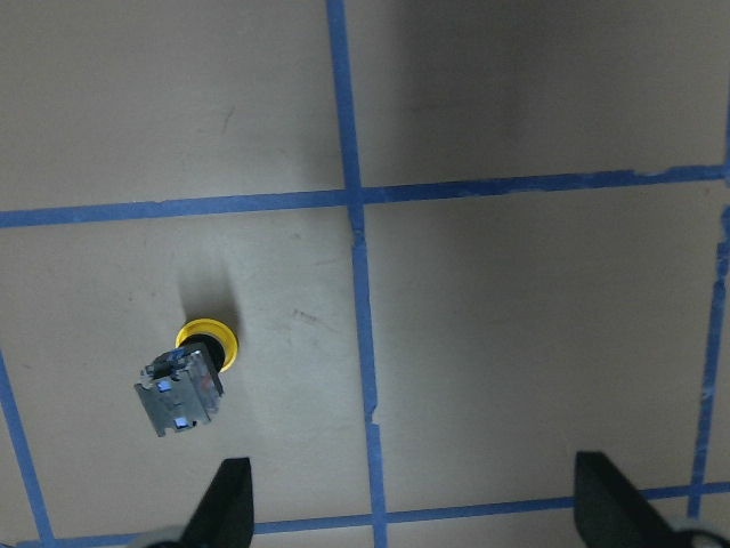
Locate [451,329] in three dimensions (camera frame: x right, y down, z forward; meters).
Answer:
(0.056, 0.036, 0.357)

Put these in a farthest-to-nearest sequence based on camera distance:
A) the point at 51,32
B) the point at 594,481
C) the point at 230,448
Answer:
the point at 230,448 → the point at 51,32 → the point at 594,481

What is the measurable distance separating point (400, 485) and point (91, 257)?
0.867 ft

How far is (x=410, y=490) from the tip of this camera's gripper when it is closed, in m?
0.252

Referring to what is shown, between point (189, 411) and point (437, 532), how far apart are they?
0.746 ft

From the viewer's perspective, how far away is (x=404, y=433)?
0.377m

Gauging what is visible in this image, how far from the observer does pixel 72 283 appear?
33.6 centimetres

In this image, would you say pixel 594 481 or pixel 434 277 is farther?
pixel 434 277

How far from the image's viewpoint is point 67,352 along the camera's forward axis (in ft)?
1.143

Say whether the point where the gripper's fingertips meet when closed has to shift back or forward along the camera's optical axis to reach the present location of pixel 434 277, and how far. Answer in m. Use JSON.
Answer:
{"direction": "forward", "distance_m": 0.186}

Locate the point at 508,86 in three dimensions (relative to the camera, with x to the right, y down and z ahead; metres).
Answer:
(0.083, -0.113, 0.315)

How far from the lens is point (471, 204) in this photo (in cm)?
33.4

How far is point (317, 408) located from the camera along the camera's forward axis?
36.8 cm

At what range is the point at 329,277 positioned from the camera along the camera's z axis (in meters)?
0.343

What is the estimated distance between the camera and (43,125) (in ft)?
1.013

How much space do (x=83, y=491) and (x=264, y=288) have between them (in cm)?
20.3

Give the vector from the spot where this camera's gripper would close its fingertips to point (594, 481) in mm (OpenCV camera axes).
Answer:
(44, -7, -29)

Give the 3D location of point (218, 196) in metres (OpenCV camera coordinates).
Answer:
(-0.092, -0.049, 0.325)

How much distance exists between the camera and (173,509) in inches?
15.19

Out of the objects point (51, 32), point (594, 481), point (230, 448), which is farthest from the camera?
point (230, 448)

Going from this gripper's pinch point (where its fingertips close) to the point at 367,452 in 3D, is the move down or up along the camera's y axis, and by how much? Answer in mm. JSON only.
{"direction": "down", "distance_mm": 69}

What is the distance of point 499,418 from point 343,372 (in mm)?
116

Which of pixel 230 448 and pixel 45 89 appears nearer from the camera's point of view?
pixel 45 89

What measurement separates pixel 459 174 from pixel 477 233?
4.0cm

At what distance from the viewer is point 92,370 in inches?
13.89

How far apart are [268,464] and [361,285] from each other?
0.148 m

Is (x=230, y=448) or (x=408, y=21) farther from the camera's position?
(x=230, y=448)
